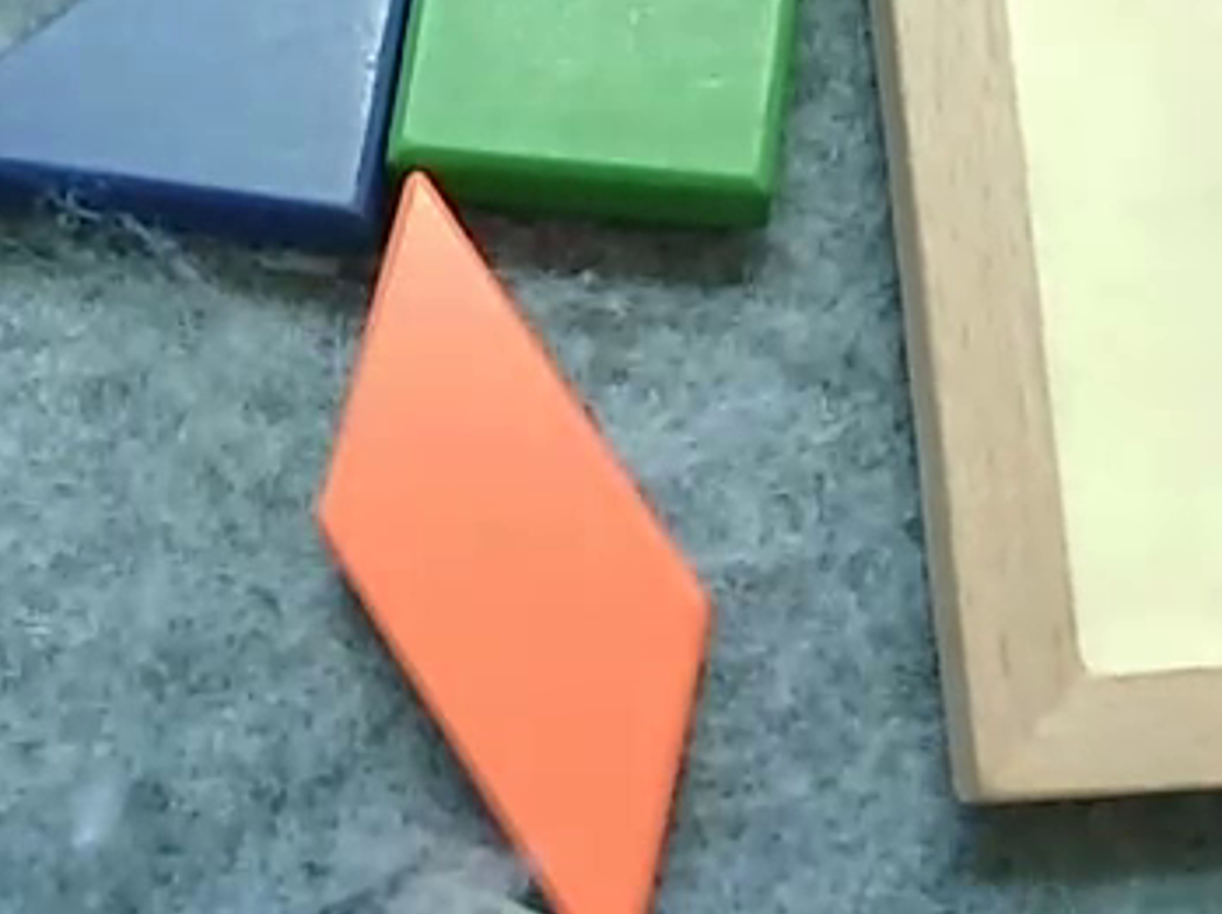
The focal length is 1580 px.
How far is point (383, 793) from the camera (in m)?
0.14
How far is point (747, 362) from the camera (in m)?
0.14
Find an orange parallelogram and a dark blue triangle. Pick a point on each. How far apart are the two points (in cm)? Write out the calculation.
Orange parallelogram: at (516, 572), depth ≈ 13.2 cm
Dark blue triangle: at (215, 92), depth ≈ 14.2 cm
Gap in the image plane ≈ 5.1 cm
Depth gap = 14.2 - 13.2 = 1.0 cm
Straight-line distance = sqrt(gap in the image plane^2 + depth gap^2) = sqrt(5.1^2 + 1.0^2) = 5.2 cm
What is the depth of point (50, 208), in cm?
14.5
